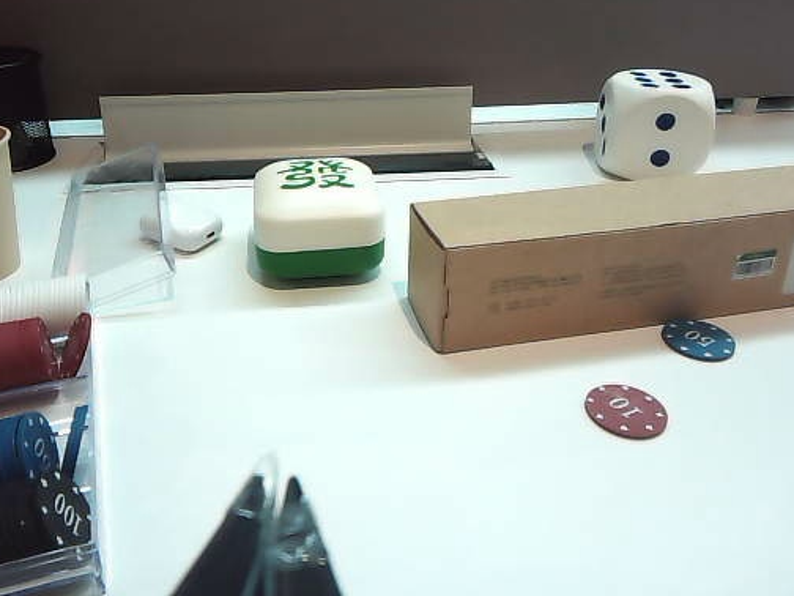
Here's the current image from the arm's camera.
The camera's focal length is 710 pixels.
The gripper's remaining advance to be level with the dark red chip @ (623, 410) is 8.0 in.
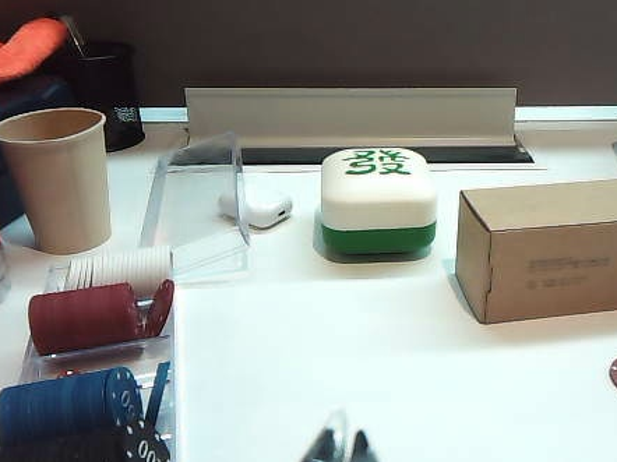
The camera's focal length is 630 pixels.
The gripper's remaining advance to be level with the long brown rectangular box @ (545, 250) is 10.4 in.
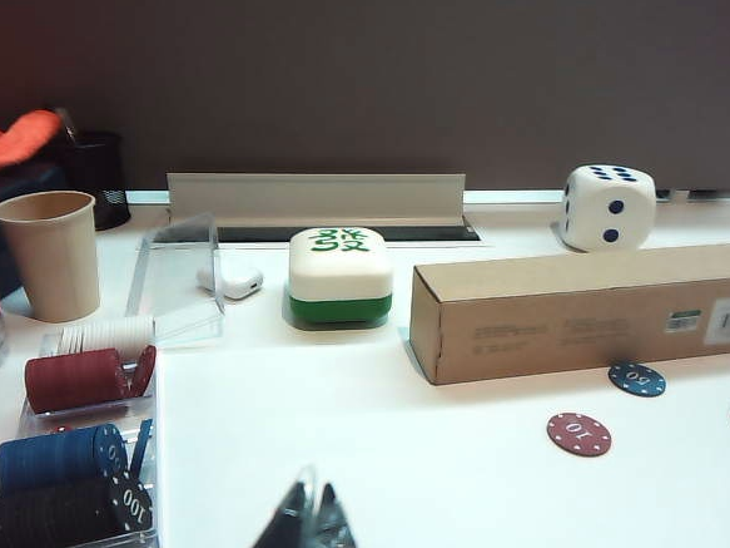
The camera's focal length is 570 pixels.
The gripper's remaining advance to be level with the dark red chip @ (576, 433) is 8.1 in.
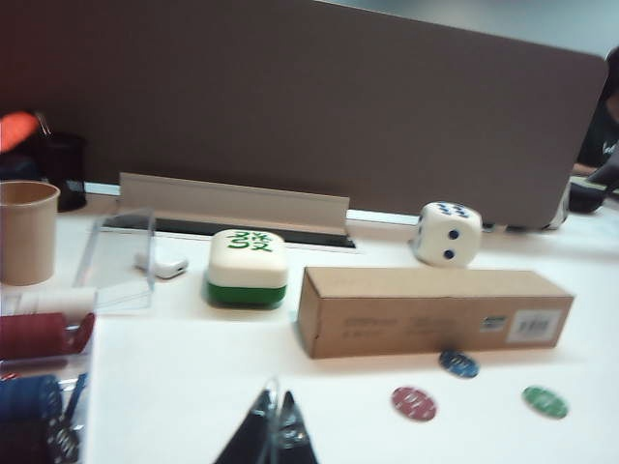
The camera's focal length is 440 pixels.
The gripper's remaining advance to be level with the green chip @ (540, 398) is 8.7 in.
